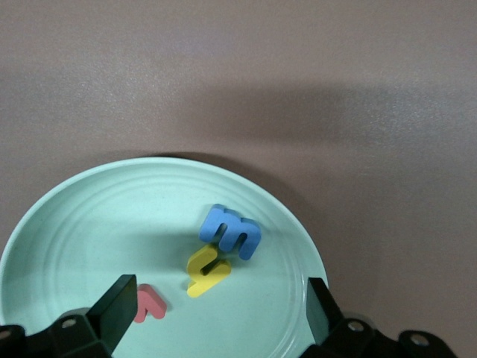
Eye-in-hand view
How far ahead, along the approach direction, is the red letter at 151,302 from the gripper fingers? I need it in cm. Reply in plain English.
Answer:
The forward distance from the fingertips along the gripper's axis to the red letter at 151,302 is 2.5 centimeters.
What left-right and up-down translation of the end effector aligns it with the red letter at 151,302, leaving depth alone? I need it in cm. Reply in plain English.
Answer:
Relative to where the gripper currently aims, the red letter at 151,302 lies 4.9 centimeters to the left and 2.0 centimeters down.
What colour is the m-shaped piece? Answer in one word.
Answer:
Blue
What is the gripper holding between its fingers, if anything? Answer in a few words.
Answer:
Nothing, it's open
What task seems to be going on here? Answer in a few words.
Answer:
Picking or placing toy letters
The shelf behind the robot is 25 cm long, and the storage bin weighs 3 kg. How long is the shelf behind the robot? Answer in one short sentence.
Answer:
The shelf is 25 cm long.
